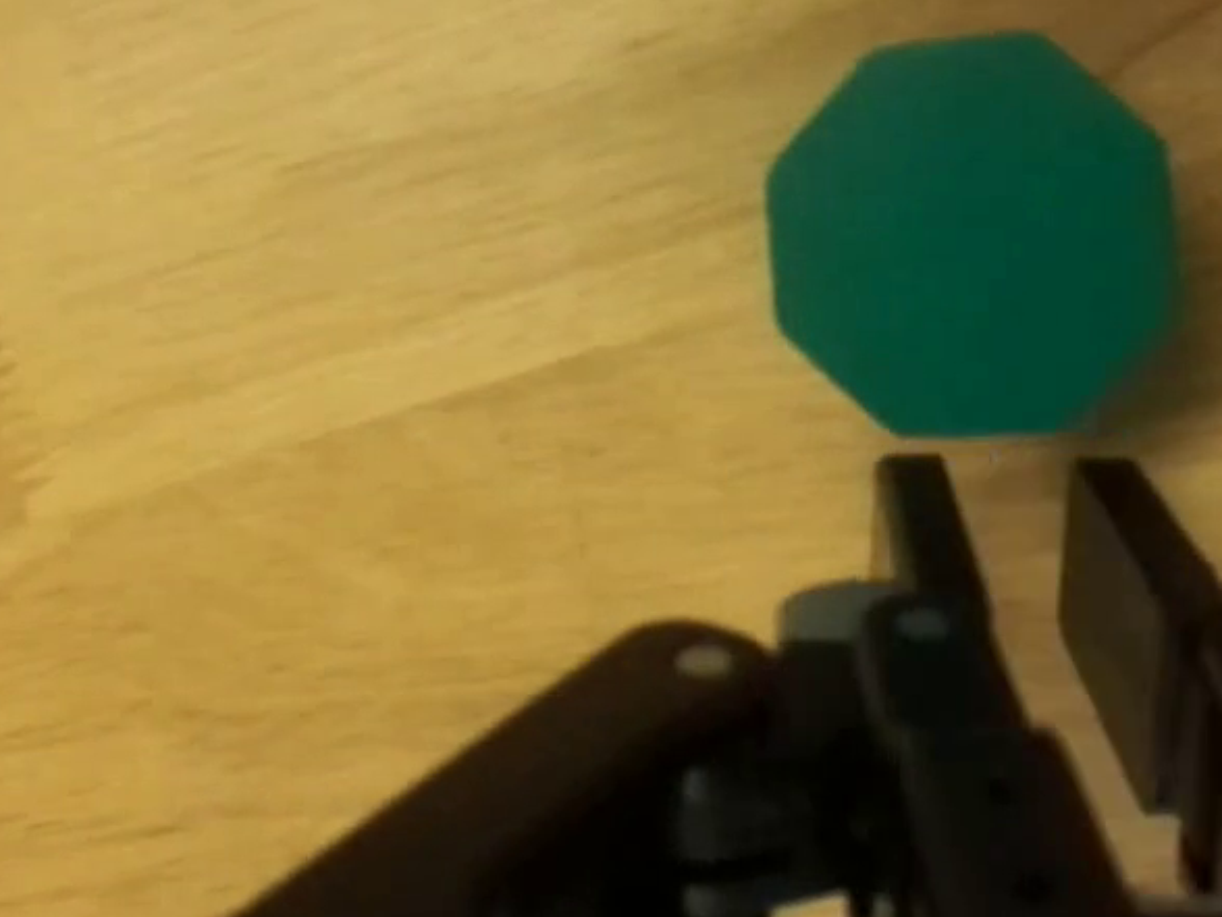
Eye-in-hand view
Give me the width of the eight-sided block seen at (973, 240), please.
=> around 3.8 cm
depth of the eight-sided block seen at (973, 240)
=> around 14.1 cm
